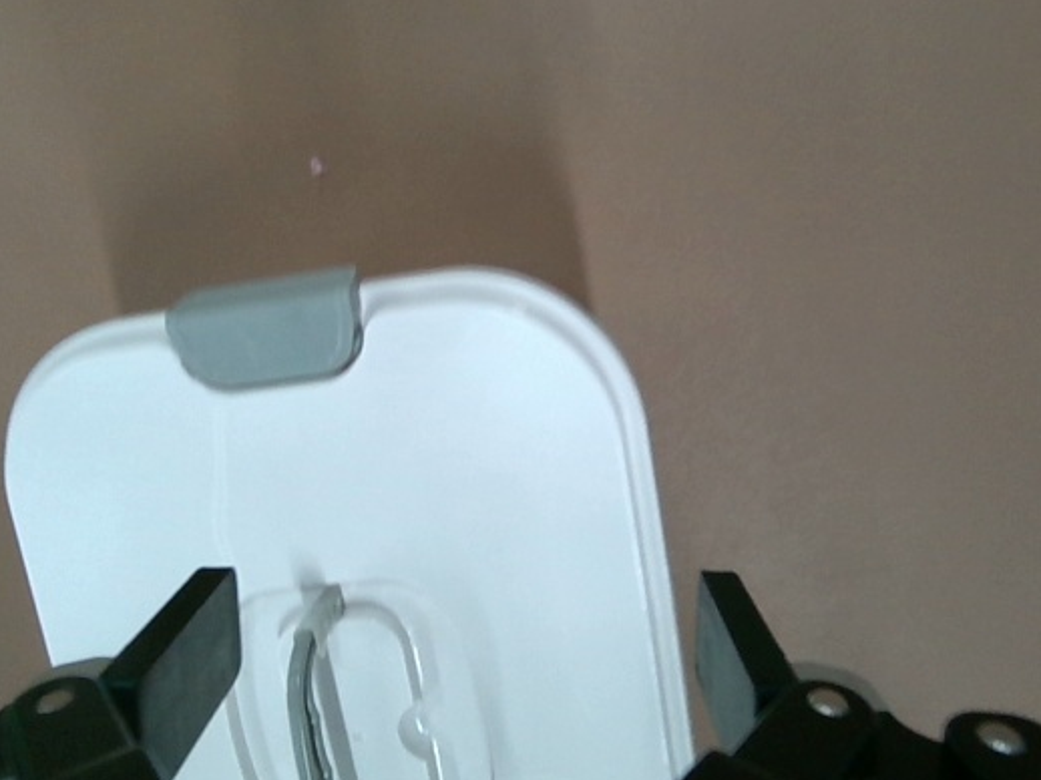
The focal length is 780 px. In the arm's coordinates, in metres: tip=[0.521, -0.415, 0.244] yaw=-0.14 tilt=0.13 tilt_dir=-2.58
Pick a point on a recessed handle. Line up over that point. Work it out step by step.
Recessed handle: at (360, 692)
Going straight down, the gripper lands at: (512, 460)
Error right in the image ≈ -0.058 m
Error up in the image ≈ -0.093 m
Image right, in the arm's axes = (cos(yaw), sin(yaw)) = (cos(-0.14), sin(-0.14)) = (0.990, -0.140)
Image up, in the arm's axes = (-sin(yaw), cos(yaw)) = (0.140, 0.990)
Move = error right × image right + error up × image up = -0.058 × (0.990, -0.140) + (-0.093) × (0.140, 0.990) = (-0.070, -0.084) m
Target = tip + move = (0.521, -0.415) + (-0.070, -0.084) = (0.451, -0.499) m
Distance to move = √((-0.070)² + (-0.084)²) = 0.109 m
Lined up to begin with (within 0.02 m)? 0.109 ≥ 0.02, so no
